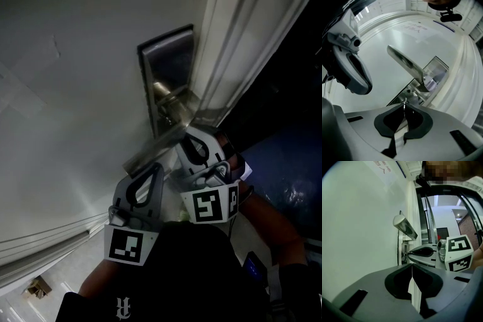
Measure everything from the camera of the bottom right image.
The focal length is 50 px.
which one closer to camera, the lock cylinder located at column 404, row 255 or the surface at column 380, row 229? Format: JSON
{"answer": "surface at column 380, row 229"}
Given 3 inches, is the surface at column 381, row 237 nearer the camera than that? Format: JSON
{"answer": false}
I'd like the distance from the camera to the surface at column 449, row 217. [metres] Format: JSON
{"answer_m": 1.625}
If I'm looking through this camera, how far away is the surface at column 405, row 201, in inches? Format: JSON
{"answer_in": 10.3}
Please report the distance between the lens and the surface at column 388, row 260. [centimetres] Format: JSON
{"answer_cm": 13.2}
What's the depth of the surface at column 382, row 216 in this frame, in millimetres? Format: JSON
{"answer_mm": 122}
